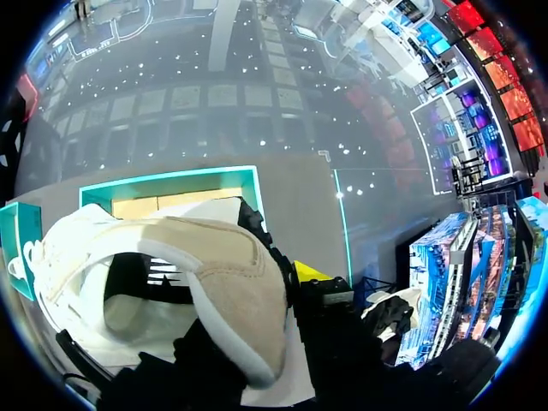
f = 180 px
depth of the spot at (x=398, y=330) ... 0.901 metres
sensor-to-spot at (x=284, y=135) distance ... 0.520 metres
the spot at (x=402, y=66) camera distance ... 2.508 metres
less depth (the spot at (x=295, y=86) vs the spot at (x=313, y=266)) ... The spot at (x=313, y=266)
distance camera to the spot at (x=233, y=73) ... 0.501 metres
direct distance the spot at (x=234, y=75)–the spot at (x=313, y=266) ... 0.654 metres
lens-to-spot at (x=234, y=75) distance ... 0.500 metres
